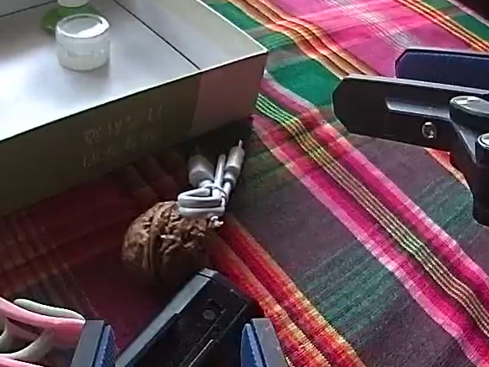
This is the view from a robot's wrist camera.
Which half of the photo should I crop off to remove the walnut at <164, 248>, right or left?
left
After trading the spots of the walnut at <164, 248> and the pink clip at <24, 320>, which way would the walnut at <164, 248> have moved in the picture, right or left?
left
